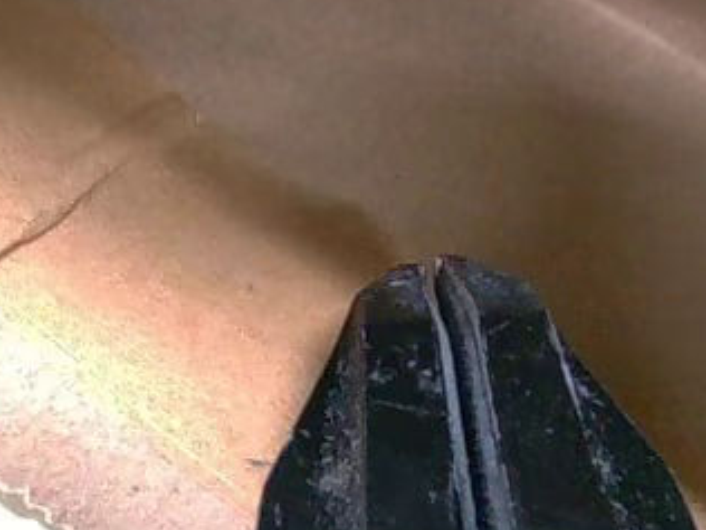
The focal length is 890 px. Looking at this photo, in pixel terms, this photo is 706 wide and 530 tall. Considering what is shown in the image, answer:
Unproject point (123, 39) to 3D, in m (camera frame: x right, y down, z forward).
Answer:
(-0.036, -0.036, 0.138)

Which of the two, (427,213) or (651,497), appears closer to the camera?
(651,497)

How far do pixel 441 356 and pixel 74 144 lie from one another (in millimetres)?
66

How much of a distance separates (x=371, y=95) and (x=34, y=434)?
0.08 meters

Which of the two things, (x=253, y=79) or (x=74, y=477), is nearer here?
(x=74, y=477)

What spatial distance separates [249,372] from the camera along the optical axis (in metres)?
0.10

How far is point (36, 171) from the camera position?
0.11 m

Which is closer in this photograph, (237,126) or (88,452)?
(88,452)

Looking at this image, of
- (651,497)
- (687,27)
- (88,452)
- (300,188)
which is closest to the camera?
(651,497)

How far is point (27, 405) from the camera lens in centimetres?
9.3

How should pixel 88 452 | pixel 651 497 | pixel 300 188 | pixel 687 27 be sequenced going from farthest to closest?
pixel 687 27 → pixel 300 188 → pixel 88 452 → pixel 651 497

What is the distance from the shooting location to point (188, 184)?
12.2 centimetres

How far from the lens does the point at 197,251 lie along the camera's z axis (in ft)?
0.37

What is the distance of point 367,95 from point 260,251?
4.4 centimetres

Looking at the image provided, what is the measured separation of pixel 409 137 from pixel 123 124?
4.6 cm

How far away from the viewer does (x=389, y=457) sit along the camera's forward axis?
0.221 ft

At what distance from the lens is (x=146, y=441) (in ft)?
0.30

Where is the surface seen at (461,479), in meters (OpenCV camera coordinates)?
(0.009, 0.018, 0.075)

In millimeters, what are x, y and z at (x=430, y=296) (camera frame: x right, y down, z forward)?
(7, 3, 82)

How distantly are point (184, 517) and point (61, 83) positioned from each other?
67mm

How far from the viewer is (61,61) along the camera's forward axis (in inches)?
5.00

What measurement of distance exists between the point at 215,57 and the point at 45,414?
0.07m

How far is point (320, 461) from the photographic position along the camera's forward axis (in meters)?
0.07
